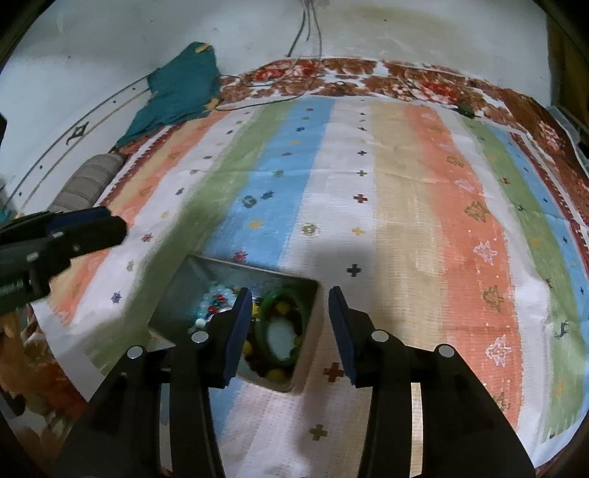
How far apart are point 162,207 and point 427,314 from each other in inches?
17.62

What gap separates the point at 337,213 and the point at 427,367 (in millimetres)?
250

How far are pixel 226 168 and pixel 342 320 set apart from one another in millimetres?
401

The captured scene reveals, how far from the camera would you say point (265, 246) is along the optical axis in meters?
0.29

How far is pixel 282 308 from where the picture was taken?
0.21 meters

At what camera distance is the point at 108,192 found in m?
0.49

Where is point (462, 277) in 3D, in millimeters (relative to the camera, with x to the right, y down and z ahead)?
(200, 44, 212)

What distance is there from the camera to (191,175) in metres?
0.42

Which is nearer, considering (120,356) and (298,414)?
(298,414)

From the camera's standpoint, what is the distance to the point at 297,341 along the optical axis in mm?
202

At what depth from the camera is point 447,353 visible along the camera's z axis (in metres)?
0.06

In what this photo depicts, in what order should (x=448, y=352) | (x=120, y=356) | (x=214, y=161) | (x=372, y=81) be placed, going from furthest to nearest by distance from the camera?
(x=372, y=81) > (x=214, y=161) > (x=120, y=356) > (x=448, y=352)

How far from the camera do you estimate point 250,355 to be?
0.19 m

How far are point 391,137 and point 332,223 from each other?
27.0 centimetres

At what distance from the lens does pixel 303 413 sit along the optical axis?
0.502 feet

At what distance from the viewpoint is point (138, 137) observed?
67.5 cm

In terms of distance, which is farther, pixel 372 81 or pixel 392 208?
pixel 372 81

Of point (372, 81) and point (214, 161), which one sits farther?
point (372, 81)

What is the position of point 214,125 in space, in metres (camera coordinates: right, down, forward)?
(-0.236, -0.337, 0.578)

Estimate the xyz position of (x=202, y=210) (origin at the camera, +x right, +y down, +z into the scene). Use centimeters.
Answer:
(-14.9, -4.8, 34.7)

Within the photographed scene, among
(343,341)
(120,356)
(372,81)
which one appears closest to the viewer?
(343,341)

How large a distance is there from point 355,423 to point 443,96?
2.876 feet

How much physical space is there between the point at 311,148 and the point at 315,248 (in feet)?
0.76
